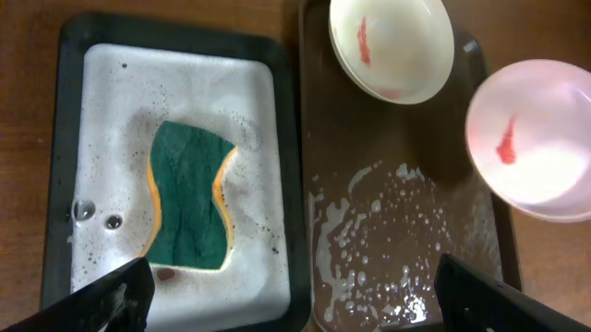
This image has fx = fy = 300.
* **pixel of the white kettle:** Not in the image.
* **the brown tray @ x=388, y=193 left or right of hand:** Right.
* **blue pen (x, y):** Not visible.
